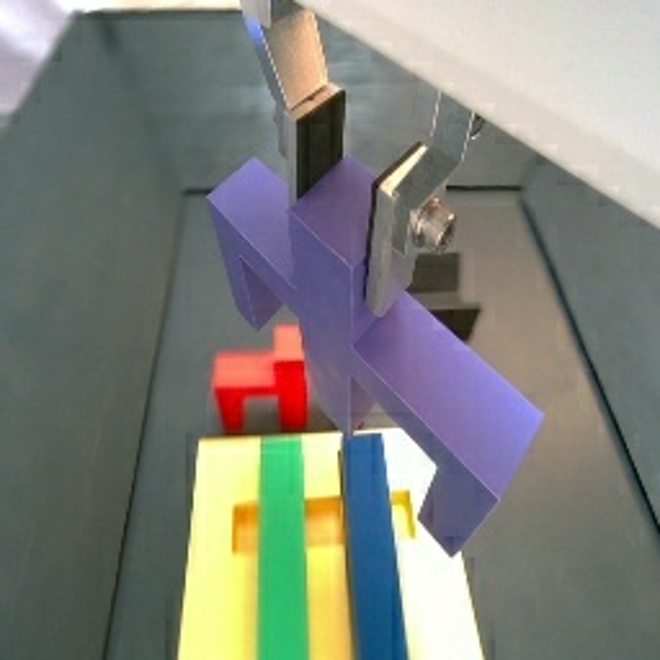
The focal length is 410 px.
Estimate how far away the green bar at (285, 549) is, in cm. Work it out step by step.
Physical size ≈ 3.4 cm
Edge pixels: (259, 549), (302, 549)
Size in pixels = 302 − 259 = 43 px
Depth = focal length × physical size ÷ size in pixels = 410 × 3.4 ÷ 43 = 32.4 cm
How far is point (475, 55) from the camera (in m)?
0.063
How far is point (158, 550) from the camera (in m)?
0.387
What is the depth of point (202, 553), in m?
0.335
